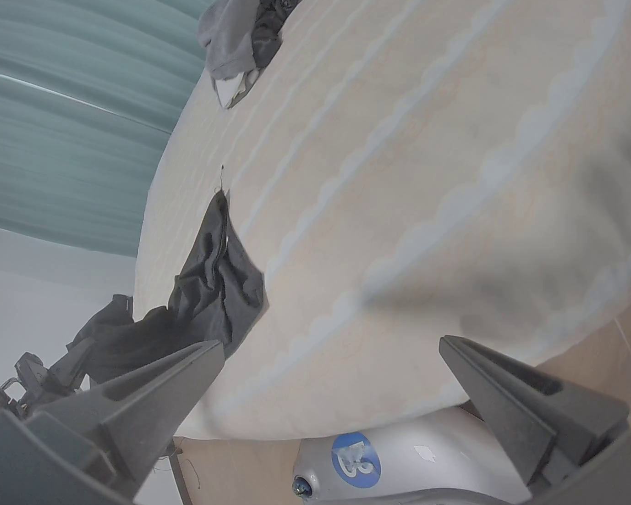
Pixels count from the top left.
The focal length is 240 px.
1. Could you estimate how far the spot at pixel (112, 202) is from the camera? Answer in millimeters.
The camera is 1714 mm from the spot at pixel (112, 202).
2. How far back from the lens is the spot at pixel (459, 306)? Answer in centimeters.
I'd say 10.1 cm.
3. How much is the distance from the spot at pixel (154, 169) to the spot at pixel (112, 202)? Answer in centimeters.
Roughly 57.0 cm in a straight line.
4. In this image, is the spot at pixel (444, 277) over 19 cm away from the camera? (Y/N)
N.
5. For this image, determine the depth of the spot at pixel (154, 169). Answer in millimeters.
Its depth is about 1642 mm.
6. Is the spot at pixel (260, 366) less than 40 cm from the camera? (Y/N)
Y.
